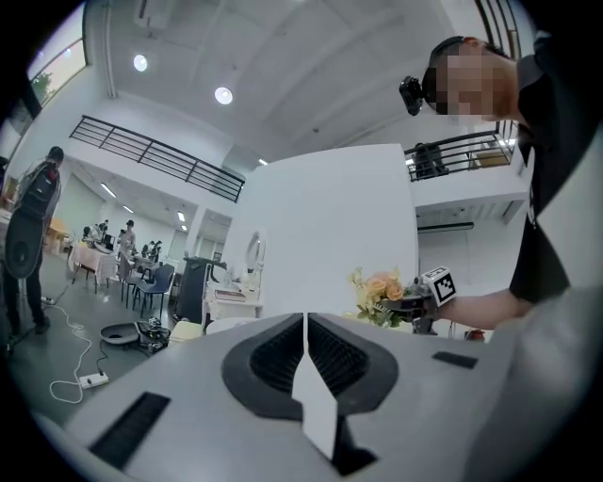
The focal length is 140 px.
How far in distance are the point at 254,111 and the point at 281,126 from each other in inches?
43.16

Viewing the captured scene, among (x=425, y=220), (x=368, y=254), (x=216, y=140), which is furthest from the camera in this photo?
(x=216, y=140)

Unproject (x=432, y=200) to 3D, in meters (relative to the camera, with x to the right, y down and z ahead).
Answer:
(1.899, -0.597, 1.607)

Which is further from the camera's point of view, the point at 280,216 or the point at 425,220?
the point at 425,220

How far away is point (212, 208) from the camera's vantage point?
135.64 inches

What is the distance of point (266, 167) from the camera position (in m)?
2.809

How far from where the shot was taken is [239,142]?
4020mm

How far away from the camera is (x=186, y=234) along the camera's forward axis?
20.493ft

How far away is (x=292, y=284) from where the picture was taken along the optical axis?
1.134m

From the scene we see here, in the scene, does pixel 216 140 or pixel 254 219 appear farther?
pixel 216 140

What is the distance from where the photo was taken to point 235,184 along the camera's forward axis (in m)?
4.004

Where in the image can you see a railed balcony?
(161, 156)

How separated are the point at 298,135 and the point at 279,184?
4.160 meters

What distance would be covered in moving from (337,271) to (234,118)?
5830mm

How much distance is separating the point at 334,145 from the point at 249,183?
141.37 inches

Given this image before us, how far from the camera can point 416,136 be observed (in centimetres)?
323.2

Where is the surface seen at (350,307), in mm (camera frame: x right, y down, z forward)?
(264, 374, 734)

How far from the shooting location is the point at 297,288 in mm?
1081
